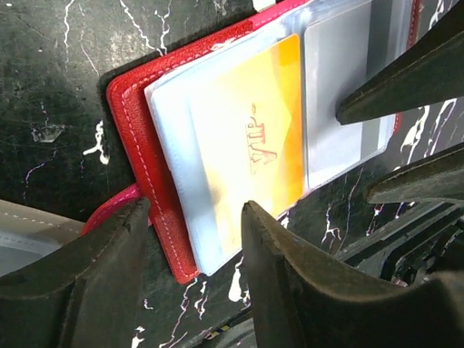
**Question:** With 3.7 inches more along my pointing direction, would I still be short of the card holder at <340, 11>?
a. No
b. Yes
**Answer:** a

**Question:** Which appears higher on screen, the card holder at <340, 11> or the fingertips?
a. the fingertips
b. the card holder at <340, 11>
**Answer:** b

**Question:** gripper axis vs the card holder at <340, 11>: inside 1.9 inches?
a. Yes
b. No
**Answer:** b

